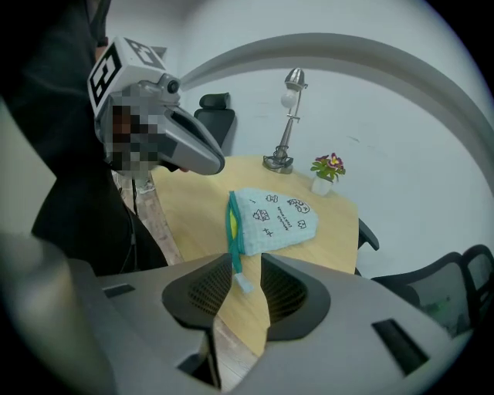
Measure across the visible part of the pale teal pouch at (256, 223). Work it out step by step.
Physical span ≈ 14.8 cm
Edge pixels: (229, 192), (278, 249)
Apparent span = √((278 − 229)² + (249 − 192)²) = 75 px
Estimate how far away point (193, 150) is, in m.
0.096
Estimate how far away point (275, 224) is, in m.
0.197
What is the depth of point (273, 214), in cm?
21.2
